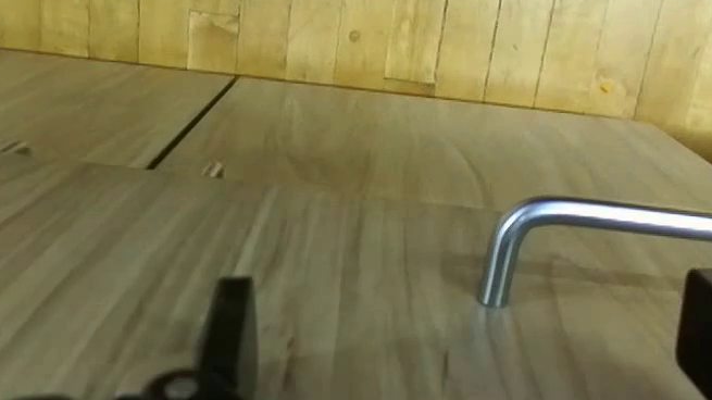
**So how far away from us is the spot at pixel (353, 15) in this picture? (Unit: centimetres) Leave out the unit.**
90.3

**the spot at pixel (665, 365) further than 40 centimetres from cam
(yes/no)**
no

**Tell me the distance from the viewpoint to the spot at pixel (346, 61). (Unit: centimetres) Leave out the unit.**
91.6

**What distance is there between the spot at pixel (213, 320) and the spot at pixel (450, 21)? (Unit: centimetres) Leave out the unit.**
80.4

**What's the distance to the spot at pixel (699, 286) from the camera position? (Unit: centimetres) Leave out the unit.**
15.6

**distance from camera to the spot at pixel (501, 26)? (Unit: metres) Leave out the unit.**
0.897

